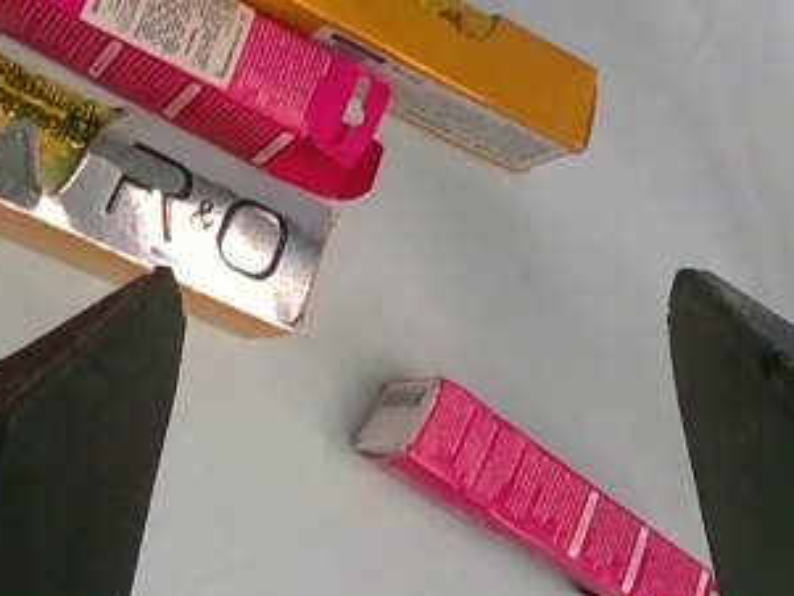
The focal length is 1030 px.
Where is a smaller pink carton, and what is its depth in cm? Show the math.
Pixel: (544, 505)
Endpoints: (525, 547), (572, 471)
Size in the image = √((572 - 525)² + (547 - 471)²) = 89 px
Actual size ≈ 3.4 cm
Distance = focal length × actual size / size in the image = 1030 × 3.4 / 89 = 39.3 cm
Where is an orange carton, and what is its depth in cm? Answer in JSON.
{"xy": [375, 11], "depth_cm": 38.3}
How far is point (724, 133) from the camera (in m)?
0.55
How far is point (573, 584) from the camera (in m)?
0.44
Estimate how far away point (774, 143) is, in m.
0.57
